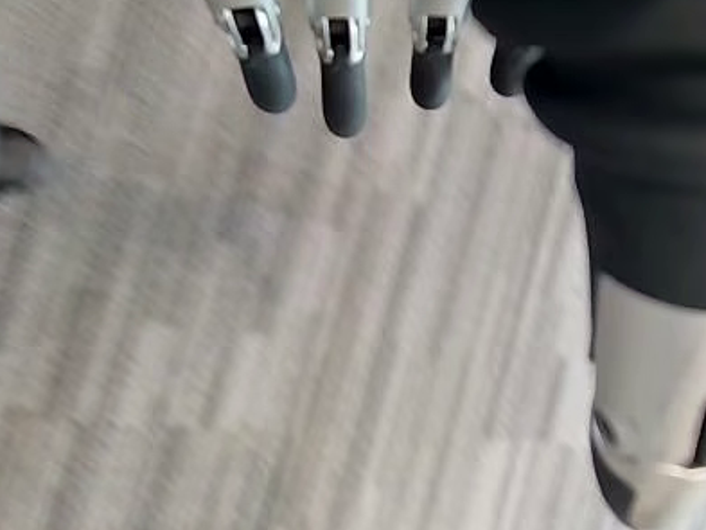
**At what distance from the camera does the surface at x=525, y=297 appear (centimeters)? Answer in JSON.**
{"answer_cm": 83.2}

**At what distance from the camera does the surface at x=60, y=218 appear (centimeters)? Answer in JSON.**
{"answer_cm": 54.7}

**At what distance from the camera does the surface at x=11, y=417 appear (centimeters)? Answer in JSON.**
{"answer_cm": 56.7}

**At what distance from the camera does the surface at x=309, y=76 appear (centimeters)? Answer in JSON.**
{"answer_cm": 61.8}

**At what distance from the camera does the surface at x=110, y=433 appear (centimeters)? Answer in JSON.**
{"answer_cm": 60.7}

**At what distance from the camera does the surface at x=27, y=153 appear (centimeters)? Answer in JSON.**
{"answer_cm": 52.2}

